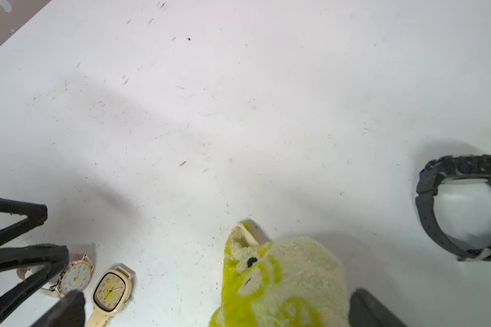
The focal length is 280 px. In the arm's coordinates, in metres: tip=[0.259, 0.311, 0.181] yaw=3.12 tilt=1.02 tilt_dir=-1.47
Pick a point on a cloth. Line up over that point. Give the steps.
Cloth: at (285, 312)
Going straight down, the gripper lands at: (248, 314)
Gap right in the picture: about 0.024 m
Gap up in the picture: about 0.001 m
Picture right, in the arm's axes = (cos(yaw), sin(yaw)) = (cos(3.12), sin(3.12)) = (-1.000, 0.022)
Picture up, in the arm's axes = (-sin(yaw), cos(yaw)) = (-0.022, -1.000)
Move = gap right * picture right + gap up * picture up = 0.024 * (-1.000, 0.022) + 0.001 * (-0.022, -1.000) = (-0.024, 0.000) m
Goal = tip + move = (0.259, 0.311) + (-0.024, 0.000) = (0.235, 0.311) m
Distance to move = sqrt((-0.024)^2 + 0.000^2) = 0.024 m
Already lined up (within 0.02 m)? 0.024 >= 0.02, so no
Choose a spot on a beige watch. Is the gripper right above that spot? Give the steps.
Beige watch: at (112, 293)
Going straight down, the gripper lands at: (248, 314)
Gap right in the picture: about -0.131 m
Gap up in the picture: about 0.016 m
Picture right, in the arm's axes = (cos(yaw), sin(yaw)) = (cos(3.12), sin(3.12)) = (-1.000, 0.022)
Picture up, in the arm's axes = (-sin(yaw), cos(yaw)) = (-0.022, -1.000)
Move = gap right * picture right + gap up * picture up = -0.131 * (-1.000, 0.022) + 0.016 * (-0.022, -1.000) = (0.131, -0.019) m
Goal = tip + move = (0.259, 0.311) + (0.131, -0.019) = (0.390, 0.292) m
Distance to move = sqrt(0.131^2 + (-0.019)^2) = 0.132 m
Lined up (within 0.02 m)? 0.132 >= 0.02, so no
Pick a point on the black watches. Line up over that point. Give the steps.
Black watches: at (472, 165)
Going straight down, the gripper lands at: (248, 314)
Gap right in the picture: about 0.179 m
Gap up in the picture: about 0.095 m
Picture right, in the arm's axes = (cos(yaw), sin(yaw)) = (cos(3.12), sin(3.12)) = (-1.000, 0.022)
Picture up, in the arm's axes = (-sin(yaw), cos(yaw)) = (-0.022, -1.000)
Move = gap right * picture right + gap up * picture up = 0.179 * (-1.000, 0.022) + 0.095 * (-0.022, -1.000) = (-0.181, -0.091) m
Goal = tip + move = (0.259, 0.311) + (-0.181, -0.091) = (0.078, 0.220) m
Distance to move = sqrt((-0.181)^2 + (-0.091)^2) = 0.203 m
Already lined up (within 0.02 m)? 0.203 >= 0.02, so no
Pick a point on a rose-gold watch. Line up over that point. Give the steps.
Rose-gold watch: at (78, 274)
Going straight down, the gripper lands at: (248, 314)
Gap right in the picture: about -0.167 m
Gap up in the picture: about 0.031 m
Picture right, in the arm's axes = (cos(yaw), sin(yaw)) = (cos(3.12), sin(3.12)) = (-1.000, 0.022)
Picture up, in the arm's axes = (-sin(yaw), cos(yaw)) = (-0.022, -1.000)
Move = gap right * picture right + gap up * picture up = -0.167 * (-1.000, 0.022) + 0.031 * (-0.022, -1.000) = (0.166, -0.035) m
Goal = tip + move = (0.259, 0.311) + (0.166, -0.035) = (0.425, 0.276) m
Distance to move = sqrt(0.166^2 + (-0.035)^2) = 0.170 m
Already lined up (within 0.02 m)? 0.170 >= 0.02, so no
